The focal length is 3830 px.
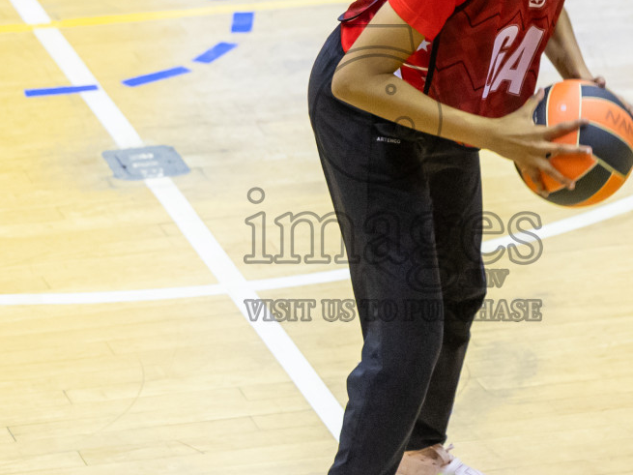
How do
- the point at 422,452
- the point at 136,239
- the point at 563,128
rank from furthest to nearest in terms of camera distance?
the point at 136,239 > the point at 422,452 > the point at 563,128

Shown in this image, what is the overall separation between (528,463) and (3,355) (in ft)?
4.84

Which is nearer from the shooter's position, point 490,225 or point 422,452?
point 422,452

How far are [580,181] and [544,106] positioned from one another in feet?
0.56

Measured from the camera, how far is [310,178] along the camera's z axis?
1129 cm

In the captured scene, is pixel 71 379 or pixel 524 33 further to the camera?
pixel 71 379

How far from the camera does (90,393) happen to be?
30.5 ft

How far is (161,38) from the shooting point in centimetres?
1281

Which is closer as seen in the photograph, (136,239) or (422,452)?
(422,452)

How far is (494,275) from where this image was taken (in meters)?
10.4

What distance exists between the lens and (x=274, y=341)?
32.1ft

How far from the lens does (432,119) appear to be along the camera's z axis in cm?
699

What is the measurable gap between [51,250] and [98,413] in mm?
1418

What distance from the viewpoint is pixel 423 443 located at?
854cm

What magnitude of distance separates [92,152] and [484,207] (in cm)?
122

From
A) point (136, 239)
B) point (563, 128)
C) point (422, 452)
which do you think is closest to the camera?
point (563, 128)

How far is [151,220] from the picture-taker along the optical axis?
35.4 ft

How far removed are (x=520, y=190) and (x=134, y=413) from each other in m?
2.39

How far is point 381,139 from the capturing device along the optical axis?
7321 mm

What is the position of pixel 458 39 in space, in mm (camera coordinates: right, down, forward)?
(267, -372, 7178)

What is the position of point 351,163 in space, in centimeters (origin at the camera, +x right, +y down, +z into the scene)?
(7, -14, 737)

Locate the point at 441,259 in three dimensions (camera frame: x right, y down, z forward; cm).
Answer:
(26, 5, 789)

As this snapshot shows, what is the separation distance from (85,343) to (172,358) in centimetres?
24
